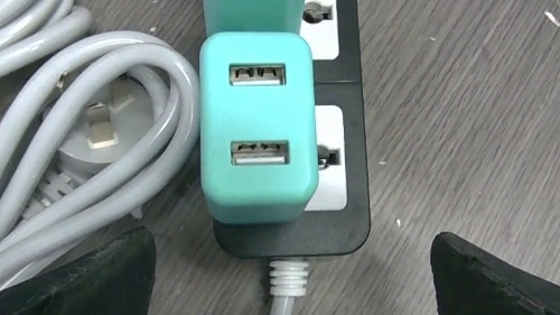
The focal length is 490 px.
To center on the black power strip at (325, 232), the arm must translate right.
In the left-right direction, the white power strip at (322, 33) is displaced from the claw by 1.0cm to the right.
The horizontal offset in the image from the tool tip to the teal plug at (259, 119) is 0.6cm to the left.
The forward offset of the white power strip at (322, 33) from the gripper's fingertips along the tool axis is 5.7cm.
